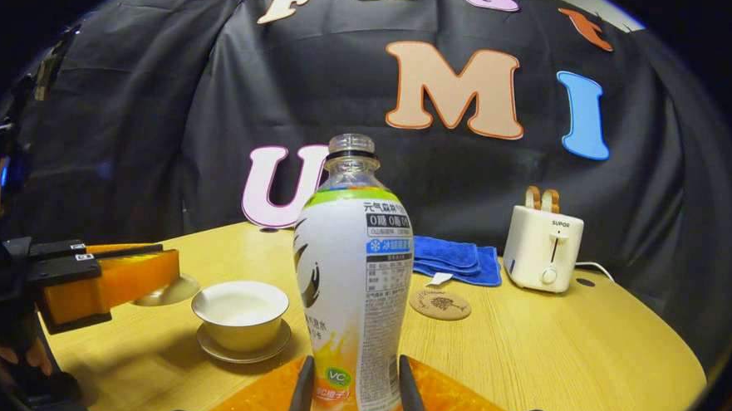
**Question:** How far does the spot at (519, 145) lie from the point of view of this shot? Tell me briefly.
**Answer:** Seen from the camera, the spot at (519, 145) lies at a depth of 603 mm.

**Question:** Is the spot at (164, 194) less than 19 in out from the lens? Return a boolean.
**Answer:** False

